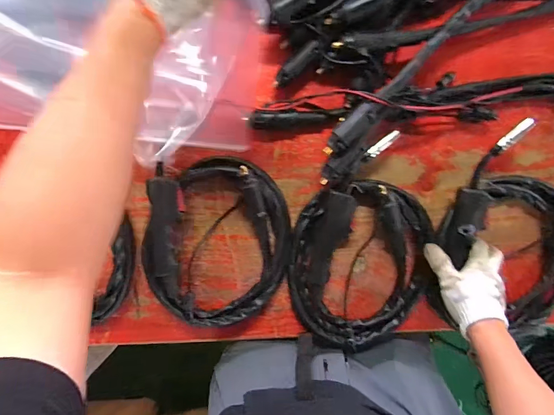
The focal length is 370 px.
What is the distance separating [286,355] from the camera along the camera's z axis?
60.8cm

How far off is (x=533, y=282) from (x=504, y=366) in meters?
0.23

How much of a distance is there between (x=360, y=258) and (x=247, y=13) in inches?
17.05

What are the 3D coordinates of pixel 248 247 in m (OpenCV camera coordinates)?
(-0.049, 0.070, 0.634)

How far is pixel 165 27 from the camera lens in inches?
12.59

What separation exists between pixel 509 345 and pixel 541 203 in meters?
0.25

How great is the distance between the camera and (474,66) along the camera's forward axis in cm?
59.4

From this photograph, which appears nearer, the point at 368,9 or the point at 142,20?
the point at 142,20

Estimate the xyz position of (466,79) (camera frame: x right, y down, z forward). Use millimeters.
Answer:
(309, -210, 599)

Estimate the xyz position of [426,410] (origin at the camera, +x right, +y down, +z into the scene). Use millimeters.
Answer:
(236, 321, 580)

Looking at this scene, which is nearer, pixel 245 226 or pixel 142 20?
pixel 142 20

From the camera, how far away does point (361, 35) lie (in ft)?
1.74

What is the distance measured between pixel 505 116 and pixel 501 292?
0.927 ft

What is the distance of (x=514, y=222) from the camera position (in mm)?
627

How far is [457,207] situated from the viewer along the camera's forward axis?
58.1cm

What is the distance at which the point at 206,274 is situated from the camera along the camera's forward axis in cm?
63.0

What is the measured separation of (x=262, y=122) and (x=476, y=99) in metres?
0.33

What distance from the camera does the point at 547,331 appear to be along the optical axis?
56.99 inches

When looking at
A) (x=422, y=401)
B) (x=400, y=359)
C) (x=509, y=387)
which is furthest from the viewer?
(x=400, y=359)

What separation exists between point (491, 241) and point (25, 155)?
0.69m

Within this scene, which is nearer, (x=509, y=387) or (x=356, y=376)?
(x=509, y=387)

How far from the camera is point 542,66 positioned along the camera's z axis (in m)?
0.58

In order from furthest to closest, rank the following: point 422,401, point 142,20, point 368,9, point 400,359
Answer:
point 400,359, point 422,401, point 368,9, point 142,20
